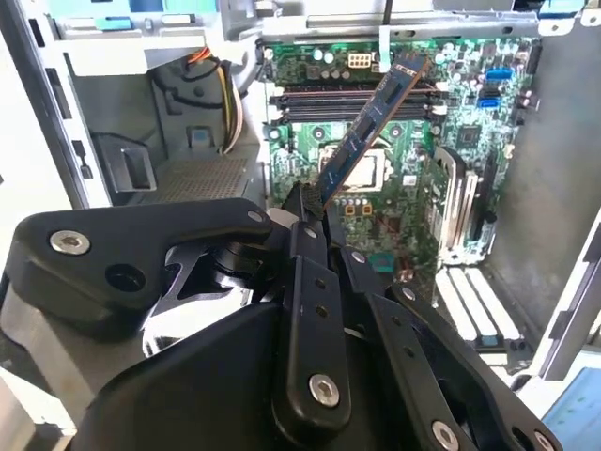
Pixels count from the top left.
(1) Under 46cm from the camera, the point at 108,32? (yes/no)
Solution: Yes
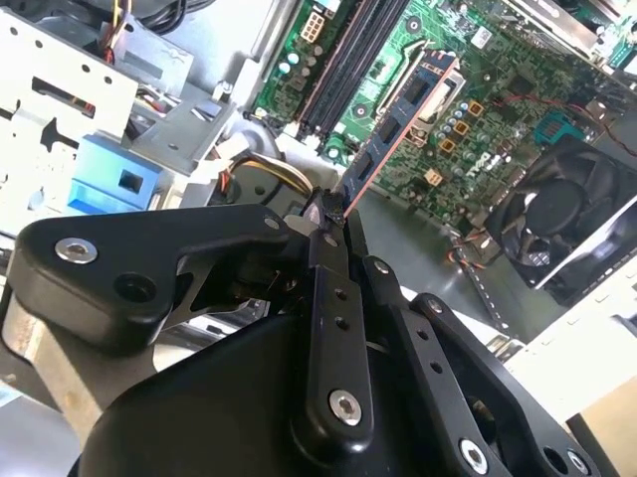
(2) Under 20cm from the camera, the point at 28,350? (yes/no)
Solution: Yes
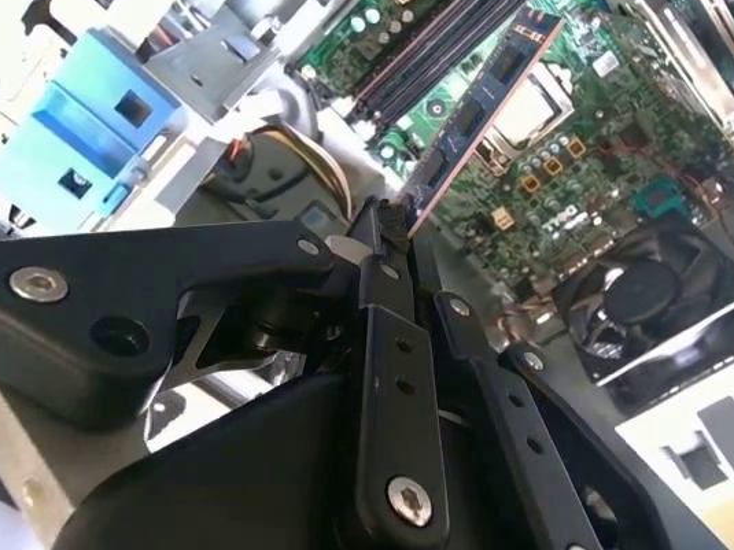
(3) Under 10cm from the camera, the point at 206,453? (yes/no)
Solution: Yes
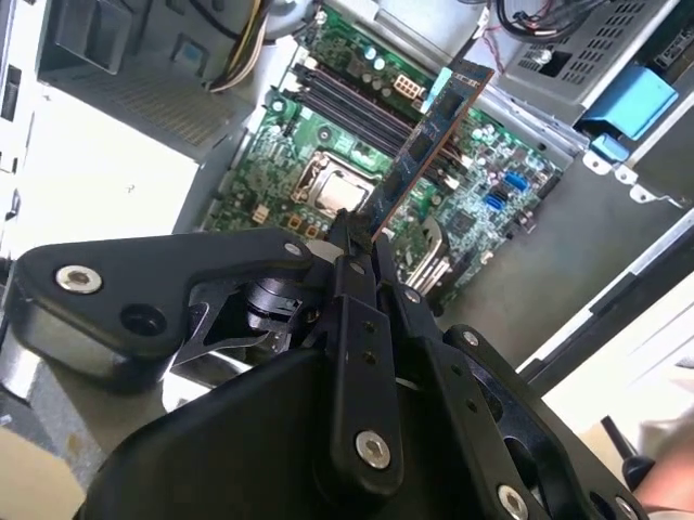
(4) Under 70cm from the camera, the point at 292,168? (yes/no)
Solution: Yes
